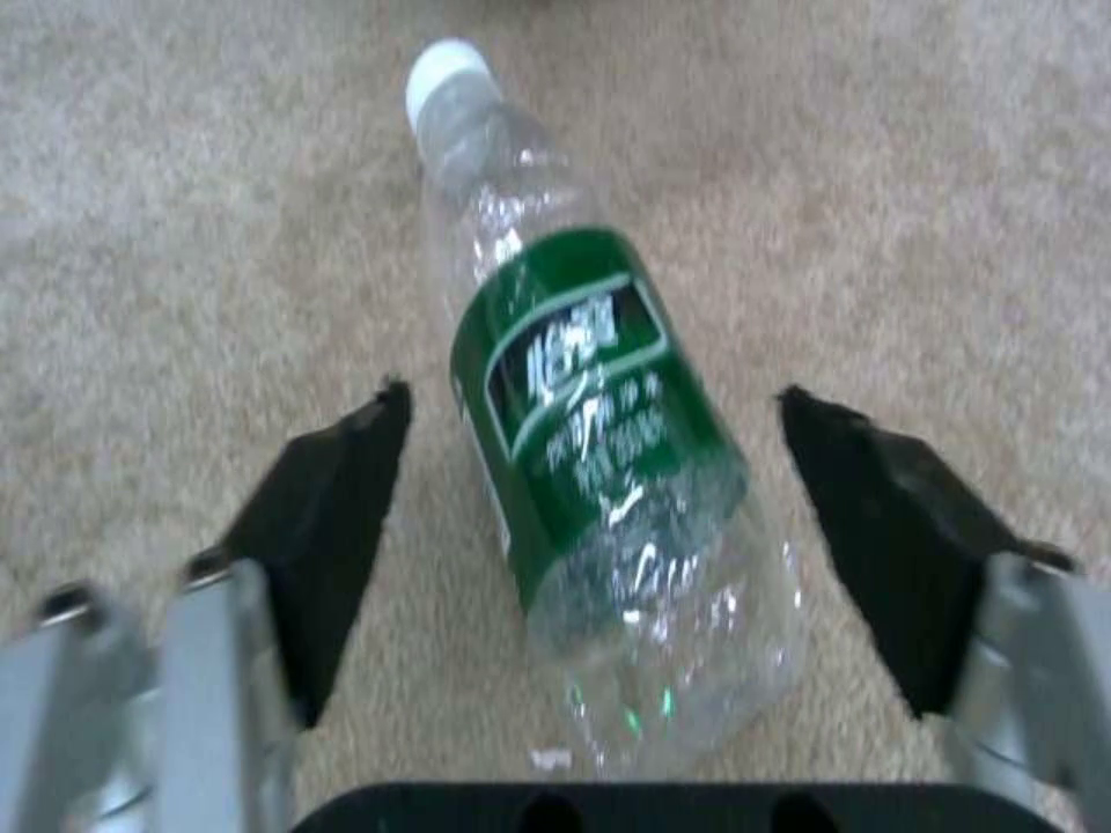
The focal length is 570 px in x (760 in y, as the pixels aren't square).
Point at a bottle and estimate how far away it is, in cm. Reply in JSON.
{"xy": [657, 582], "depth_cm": 10.4}
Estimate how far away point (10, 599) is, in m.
0.136
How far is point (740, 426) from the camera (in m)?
0.181
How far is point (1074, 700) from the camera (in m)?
0.065
